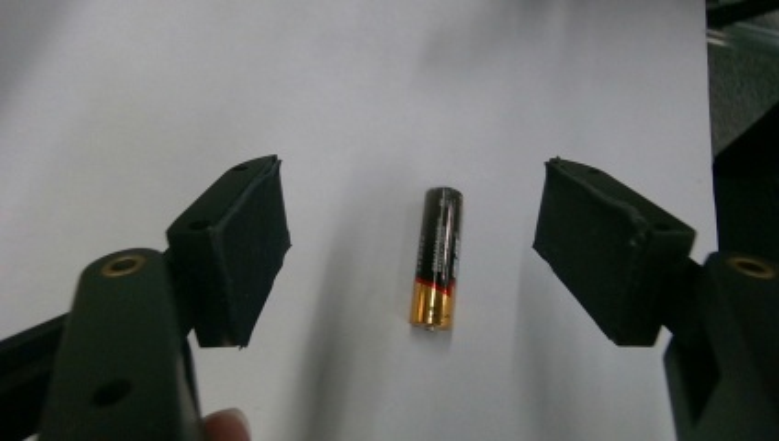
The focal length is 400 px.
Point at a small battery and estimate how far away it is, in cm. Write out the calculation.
Location: (438, 258)
Endpoints: (430, 329), (443, 189)
Apparent span = √((443 − 430)² + (329 − 189)²) = 141 px
True span ≈ 4.9 cm
Depth = focal length × true span / apparent span = 400 × 4.9 / 141 = 13.9 cm
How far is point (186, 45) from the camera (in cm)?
17.3
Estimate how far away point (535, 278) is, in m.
0.149
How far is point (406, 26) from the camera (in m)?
0.186
